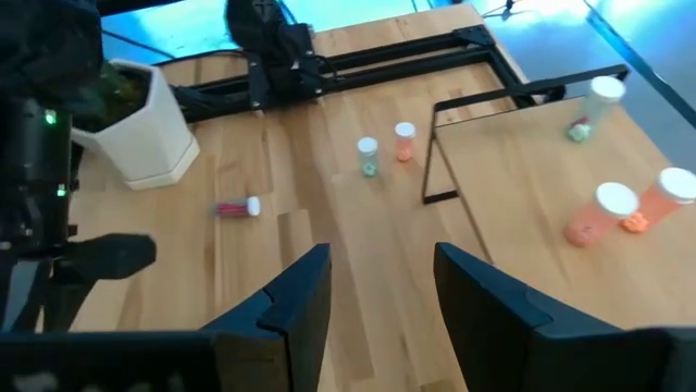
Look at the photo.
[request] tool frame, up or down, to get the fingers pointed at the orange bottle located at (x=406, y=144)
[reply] To aim directly at the orange bottle located at (x=406, y=144), the end effector must shift, in its own frame, down.
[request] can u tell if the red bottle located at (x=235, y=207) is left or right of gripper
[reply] Relative to the end effector, the red bottle located at (x=235, y=207) falls on the left.
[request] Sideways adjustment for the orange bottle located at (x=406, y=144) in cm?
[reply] Laterally, the orange bottle located at (x=406, y=144) lies away from the gripper tips by 6.0 centimeters right.
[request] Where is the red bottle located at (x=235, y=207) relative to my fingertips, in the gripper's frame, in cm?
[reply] The TCP reaches the red bottle located at (x=235, y=207) after a tool-frame translation of 17.9 centimeters left, 13.0 centimeters down and 35.7 centimeters forward.
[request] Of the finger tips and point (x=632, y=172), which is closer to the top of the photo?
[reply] Point (x=632, y=172) is nearer the top of the photo than the finger tips.
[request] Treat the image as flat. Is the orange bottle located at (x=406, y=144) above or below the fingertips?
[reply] The orange bottle located at (x=406, y=144) appears above the fingertips in the image.
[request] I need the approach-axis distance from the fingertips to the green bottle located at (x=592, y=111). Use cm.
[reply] The gripper's remaining advance to be level with the green bottle located at (x=592, y=111) is 23.3 centimeters.
